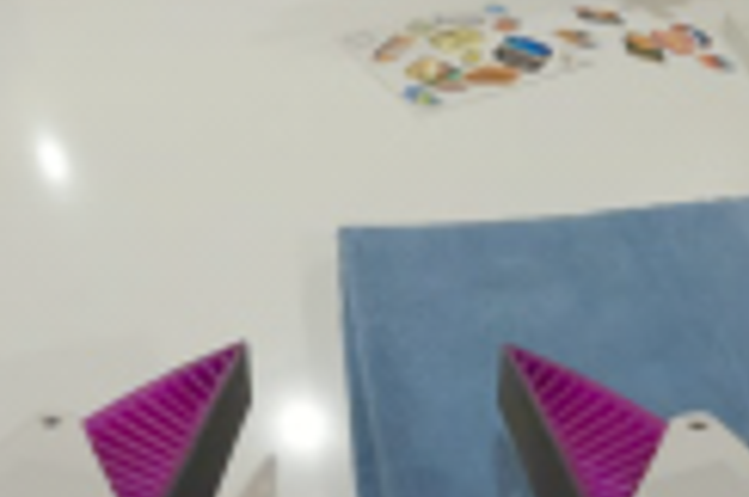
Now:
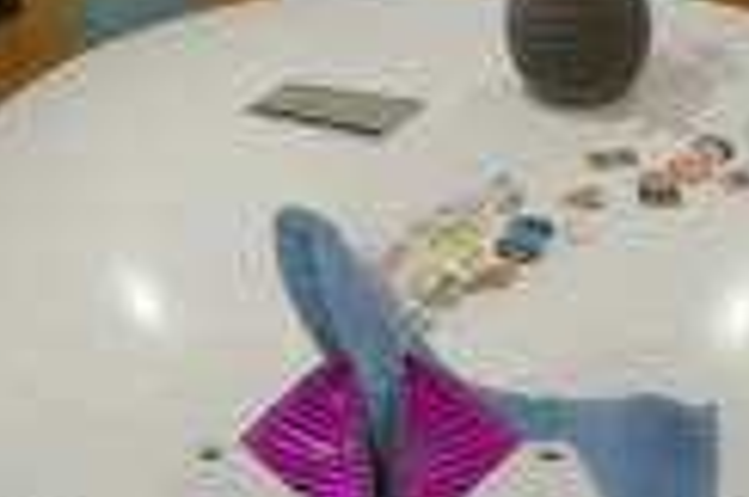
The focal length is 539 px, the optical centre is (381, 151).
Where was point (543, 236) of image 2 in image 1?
[540, 54]
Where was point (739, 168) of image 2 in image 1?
[715, 54]
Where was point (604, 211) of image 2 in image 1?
[595, 50]
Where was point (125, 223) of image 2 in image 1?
[96, 3]
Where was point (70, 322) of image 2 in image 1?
[26, 82]
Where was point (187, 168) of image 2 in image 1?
out of view
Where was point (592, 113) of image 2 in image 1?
out of view
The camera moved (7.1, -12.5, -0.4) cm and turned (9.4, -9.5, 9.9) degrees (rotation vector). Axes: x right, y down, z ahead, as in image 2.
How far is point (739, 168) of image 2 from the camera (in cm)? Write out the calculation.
Same point in image 1: (715, 54)
Lens distortion: too large to triangulate
Depth ≈ 49.9 cm
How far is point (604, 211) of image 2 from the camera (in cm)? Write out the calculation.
Same point in image 1: (595, 50)
Lens distortion: too large to triangulate
Depth ≈ 49.9 cm
